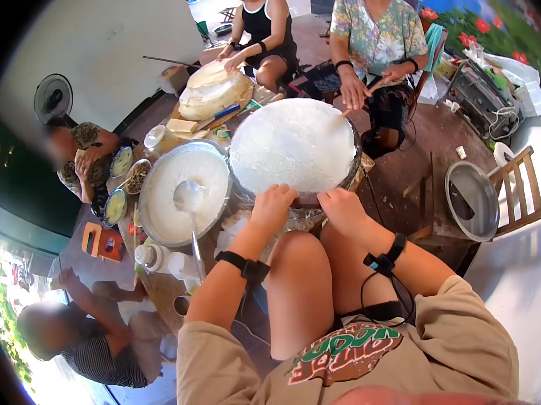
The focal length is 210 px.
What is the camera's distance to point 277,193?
0.411m

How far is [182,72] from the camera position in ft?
5.527

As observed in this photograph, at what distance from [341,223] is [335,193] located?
0.194ft

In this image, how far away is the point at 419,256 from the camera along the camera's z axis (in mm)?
283

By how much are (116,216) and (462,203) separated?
56.56 inches

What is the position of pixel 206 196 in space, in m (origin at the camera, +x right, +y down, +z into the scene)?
(-0.204, -0.020, 0.645)

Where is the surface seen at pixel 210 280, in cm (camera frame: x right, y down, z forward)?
(-10.1, 12.7, 31.8)

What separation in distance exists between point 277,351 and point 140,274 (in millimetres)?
608

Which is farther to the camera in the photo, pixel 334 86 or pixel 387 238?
pixel 334 86

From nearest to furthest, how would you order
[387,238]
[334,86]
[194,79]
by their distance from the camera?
[387,238] < [334,86] < [194,79]

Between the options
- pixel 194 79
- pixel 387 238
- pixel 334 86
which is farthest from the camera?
pixel 194 79

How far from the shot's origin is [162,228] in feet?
2.092

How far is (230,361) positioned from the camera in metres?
0.223

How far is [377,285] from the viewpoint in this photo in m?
0.448

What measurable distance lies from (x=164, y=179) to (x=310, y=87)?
0.744 m

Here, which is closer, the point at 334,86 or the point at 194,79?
the point at 334,86

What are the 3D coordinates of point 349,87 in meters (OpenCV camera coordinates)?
(0.241, -0.374, 0.557)

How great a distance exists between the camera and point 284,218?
413 mm

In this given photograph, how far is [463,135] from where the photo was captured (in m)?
1.015

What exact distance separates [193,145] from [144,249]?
40.2 centimetres

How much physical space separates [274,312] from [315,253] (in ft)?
0.547

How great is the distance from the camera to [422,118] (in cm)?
116.7
